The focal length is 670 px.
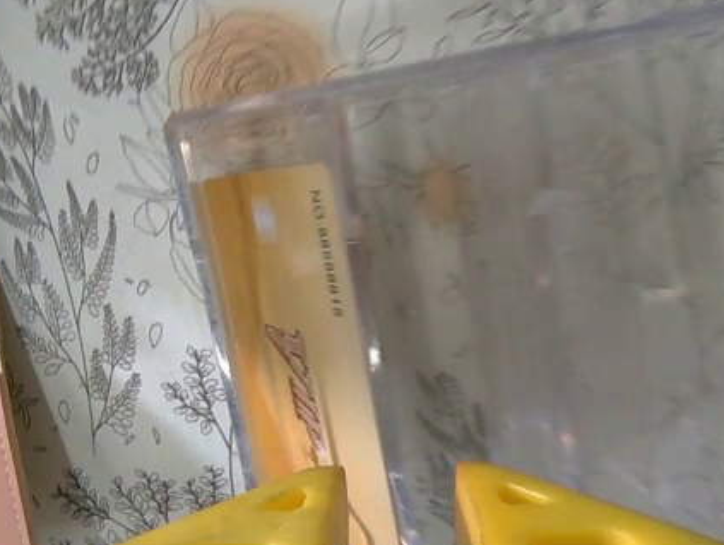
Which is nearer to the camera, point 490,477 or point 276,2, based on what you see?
point 490,477

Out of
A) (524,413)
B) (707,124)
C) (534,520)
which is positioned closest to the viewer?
(534,520)

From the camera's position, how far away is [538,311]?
16.6 cm

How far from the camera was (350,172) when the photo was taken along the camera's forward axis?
0.166 m

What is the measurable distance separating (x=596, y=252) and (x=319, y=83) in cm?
8.0

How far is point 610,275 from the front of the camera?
16.2 centimetres

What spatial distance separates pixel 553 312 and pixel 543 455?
0.039 m

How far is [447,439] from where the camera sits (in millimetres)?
178

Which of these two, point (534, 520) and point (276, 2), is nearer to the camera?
point (534, 520)

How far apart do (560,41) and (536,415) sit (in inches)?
3.66

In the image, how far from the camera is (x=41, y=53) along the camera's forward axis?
6.73 inches

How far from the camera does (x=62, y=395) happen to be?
0.192m

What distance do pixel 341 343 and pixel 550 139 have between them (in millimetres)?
72

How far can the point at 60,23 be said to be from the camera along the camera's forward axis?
0.168 metres

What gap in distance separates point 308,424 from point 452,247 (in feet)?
0.180

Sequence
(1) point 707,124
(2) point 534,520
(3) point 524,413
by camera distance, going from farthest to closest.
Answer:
1. (3) point 524,413
2. (1) point 707,124
3. (2) point 534,520

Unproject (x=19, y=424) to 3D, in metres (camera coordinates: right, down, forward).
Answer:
(-0.097, 0.043, 0.196)

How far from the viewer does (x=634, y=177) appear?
6.14 inches

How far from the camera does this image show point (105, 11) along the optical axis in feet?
0.545

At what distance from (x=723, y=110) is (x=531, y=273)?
59mm

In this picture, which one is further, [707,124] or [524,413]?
[524,413]

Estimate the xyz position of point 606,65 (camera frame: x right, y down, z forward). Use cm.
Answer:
(5.7, -4.8, 15.1)

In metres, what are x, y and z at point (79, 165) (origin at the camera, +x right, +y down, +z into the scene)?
(-0.073, -0.028, 0.176)
